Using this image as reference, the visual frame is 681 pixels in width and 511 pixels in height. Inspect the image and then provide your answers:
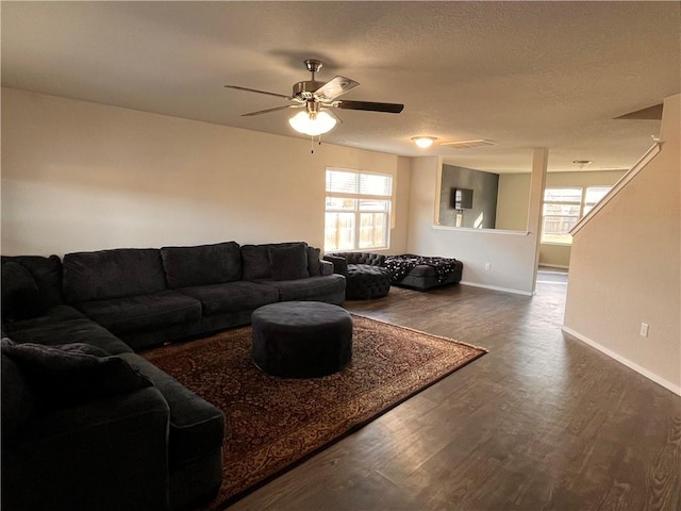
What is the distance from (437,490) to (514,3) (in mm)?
2422

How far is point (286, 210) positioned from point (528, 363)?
12.6 feet

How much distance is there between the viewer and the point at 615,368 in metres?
3.54

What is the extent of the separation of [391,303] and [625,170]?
271 inches

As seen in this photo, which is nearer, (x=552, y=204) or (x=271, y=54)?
(x=271, y=54)

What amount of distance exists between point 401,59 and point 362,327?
285 centimetres

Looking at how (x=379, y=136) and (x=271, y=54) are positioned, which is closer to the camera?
(x=271, y=54)

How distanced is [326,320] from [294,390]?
0.63m

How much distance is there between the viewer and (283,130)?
5.29 meters

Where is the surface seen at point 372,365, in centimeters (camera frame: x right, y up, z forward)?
(29, -97, 344)

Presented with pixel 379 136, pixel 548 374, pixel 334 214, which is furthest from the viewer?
pixel 334 214

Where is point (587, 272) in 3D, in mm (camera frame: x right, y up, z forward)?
(2688, -179, 4238)

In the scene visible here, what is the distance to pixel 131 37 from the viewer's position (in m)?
2.38

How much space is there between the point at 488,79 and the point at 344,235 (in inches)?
169

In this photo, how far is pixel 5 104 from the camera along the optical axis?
3566mm

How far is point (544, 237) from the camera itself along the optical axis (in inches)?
396

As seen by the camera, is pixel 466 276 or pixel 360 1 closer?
pixel 360 1

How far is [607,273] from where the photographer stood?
394 centimetres

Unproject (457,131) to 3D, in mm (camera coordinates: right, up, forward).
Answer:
(1524, 1621, 5102)

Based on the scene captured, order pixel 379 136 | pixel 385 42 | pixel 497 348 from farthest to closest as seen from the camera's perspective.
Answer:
1. pixel 379 136
2. pixel 497 348
3. pixel 385 42

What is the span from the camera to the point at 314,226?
6.36m

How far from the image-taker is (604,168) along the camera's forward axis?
872 centimetres

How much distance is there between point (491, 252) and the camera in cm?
698
